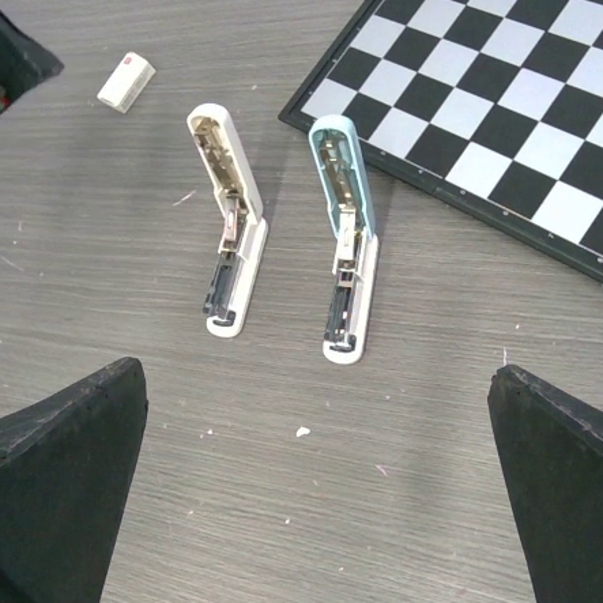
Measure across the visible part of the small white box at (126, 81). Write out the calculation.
Actual size ≈ 5.8 cm
Edge pixels: (109, 105), (144, 58)
Size in pixels = √((144 - 109)² + (105 - 58)²) = 59 px
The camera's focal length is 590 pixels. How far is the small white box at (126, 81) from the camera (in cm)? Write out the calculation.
Distance = focal length · actual size / size in pixels = 590 · 5.8 / 59 = 58.0 cm
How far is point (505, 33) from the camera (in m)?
0.459
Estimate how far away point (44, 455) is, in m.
0.096
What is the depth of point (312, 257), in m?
0.474
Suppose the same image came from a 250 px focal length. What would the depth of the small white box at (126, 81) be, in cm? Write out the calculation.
Distance = focal length · actual size / size in pixels = 250 · 5.8 / 59 = 24.6 cm
